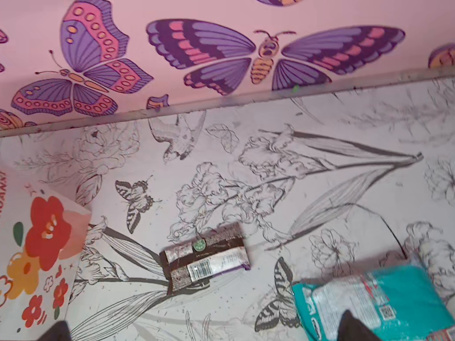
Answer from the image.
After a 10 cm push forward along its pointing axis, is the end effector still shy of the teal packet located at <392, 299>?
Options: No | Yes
Yes
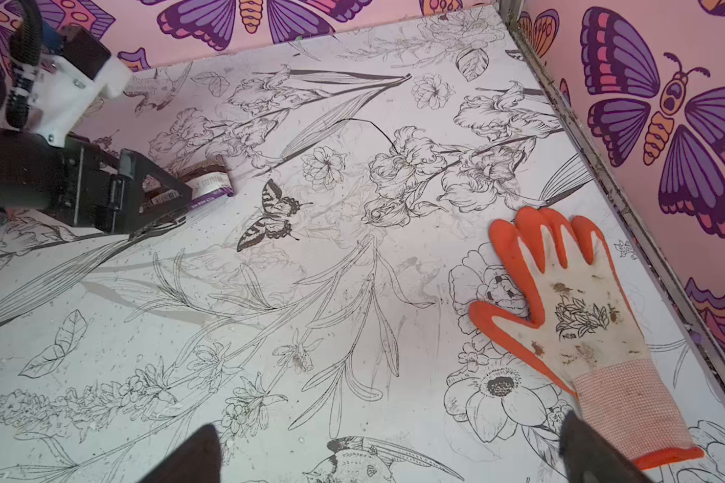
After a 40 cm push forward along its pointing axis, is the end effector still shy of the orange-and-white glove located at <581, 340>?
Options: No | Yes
No
